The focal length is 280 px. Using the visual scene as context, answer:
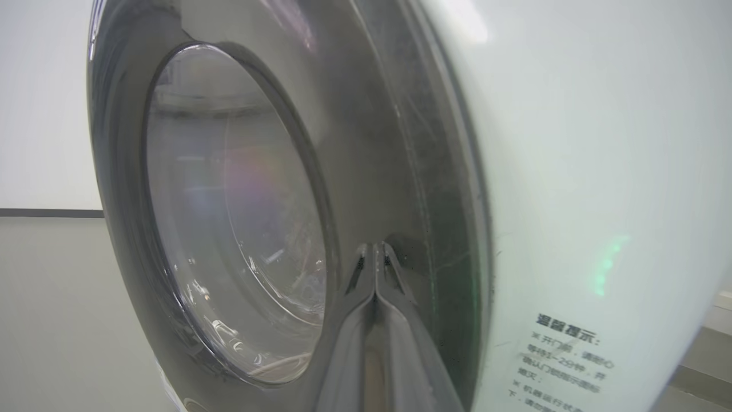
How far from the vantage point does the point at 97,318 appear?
0.71 m

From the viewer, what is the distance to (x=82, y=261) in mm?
930

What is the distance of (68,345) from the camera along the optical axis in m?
0.62

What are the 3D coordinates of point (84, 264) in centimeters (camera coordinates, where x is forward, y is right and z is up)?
(92.2, -96.2, -19.9)

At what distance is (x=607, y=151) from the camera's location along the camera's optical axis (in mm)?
75

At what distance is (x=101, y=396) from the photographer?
529 mm

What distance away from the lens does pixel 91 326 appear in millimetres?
687

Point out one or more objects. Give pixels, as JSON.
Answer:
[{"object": "washing machine door", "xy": [229, 217]}]

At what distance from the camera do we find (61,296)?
77.2 centimetres

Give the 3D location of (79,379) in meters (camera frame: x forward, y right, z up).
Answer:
(0.552, -0.602, -0.366)

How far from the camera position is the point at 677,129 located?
6.7 centimetres

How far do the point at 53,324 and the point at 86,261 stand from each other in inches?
12.82
